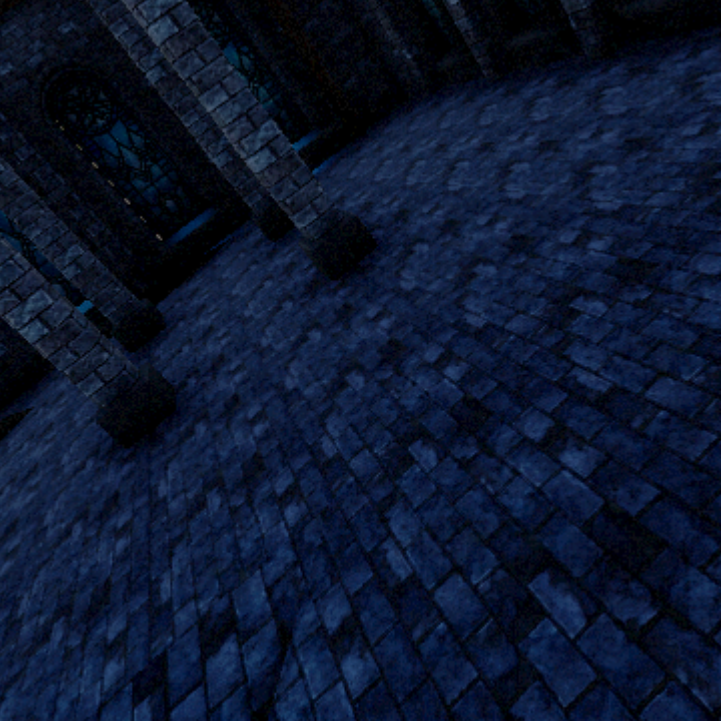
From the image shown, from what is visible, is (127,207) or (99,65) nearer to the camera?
(99,65)

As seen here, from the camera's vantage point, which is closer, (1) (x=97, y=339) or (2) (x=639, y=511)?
(2) (x=639, y=511)

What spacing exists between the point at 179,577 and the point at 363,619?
1.97 meters

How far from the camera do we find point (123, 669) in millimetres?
4500

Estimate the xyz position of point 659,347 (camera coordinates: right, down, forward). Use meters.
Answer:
(1.71, -0.08, 3.52)

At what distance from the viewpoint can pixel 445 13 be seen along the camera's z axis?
1114 cm

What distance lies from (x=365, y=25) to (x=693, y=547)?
47.1 ft

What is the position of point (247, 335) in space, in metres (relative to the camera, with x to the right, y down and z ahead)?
(-1.40, -0.36, 8.31)

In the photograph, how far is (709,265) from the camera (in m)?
3.76

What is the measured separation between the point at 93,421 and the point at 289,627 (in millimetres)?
6647

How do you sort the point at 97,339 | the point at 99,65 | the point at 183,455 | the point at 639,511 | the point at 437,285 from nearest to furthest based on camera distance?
the point at 639,511
the point at 437,285
the point at 183,455
the point at 97,339
the point at 99,65

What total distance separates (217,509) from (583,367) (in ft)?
10.2

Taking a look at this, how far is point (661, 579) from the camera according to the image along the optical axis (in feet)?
8.45

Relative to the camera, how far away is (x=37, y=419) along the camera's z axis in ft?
38.8

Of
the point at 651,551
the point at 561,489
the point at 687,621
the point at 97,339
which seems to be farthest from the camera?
the point at 97,339

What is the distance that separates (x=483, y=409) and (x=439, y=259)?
8.69 feet

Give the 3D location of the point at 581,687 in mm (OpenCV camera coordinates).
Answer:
(849, 1229, 2490)

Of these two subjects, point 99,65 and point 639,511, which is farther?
point 99,65

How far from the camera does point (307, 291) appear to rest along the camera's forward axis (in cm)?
820

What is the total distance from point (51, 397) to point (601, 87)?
10.8m

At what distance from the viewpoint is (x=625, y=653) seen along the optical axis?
2470 mm

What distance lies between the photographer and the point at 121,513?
6449mm

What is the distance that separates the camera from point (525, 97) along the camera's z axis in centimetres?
902
